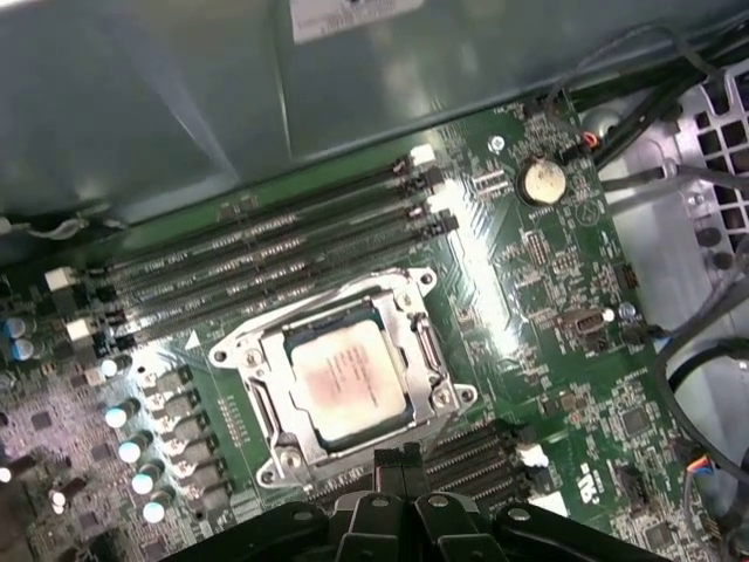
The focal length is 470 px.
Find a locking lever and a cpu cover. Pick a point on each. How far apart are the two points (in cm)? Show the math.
Locking lever: pixel (435, 357), depth ~ 20.2 cm
Cpu cover: pixel (272, 351), depth ~ 19.2 cm
Difference across the image ~ 6.9 cm
Depth difference = 20.2 - 19.2 = 1.0 cm
Total distance = sqrt(difference across the image**2 + depth difference**2) = sqrt(6.9**2 + 1.0**2) = 7.0 cm
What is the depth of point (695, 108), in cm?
22.8
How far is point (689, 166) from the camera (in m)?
0.23
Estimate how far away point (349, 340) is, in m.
0.19
